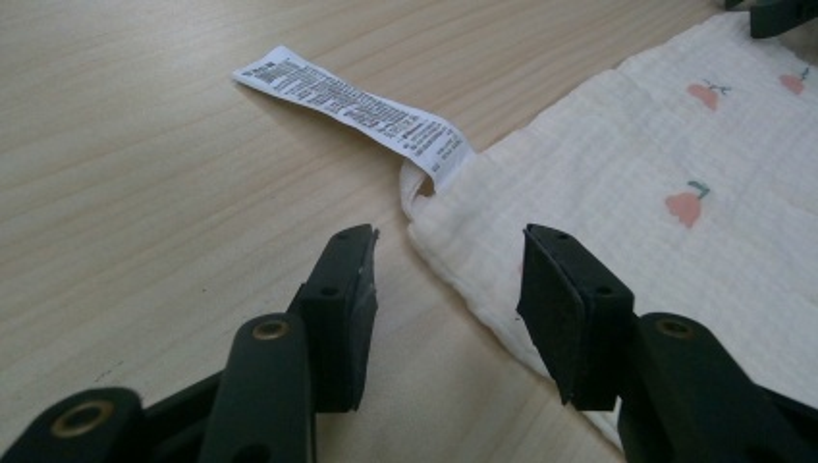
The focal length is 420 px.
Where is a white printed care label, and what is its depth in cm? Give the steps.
Location: (409, 130)
Edge pixels: (264, 58), (460, 165)
Size in pixels = √((460 − 264)² + (165 − 58)²) = 223 px
True size ≈ 8.9 cm
Distance from the camera = focal length × true size ÷ size in pixels = 420 × 8.9 ÷ 223 = 16.8 cm
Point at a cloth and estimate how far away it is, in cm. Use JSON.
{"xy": [662, 166], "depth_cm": 18.2}
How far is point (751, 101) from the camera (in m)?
0.222
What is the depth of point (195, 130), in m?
0.143
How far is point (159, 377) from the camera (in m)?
0.105
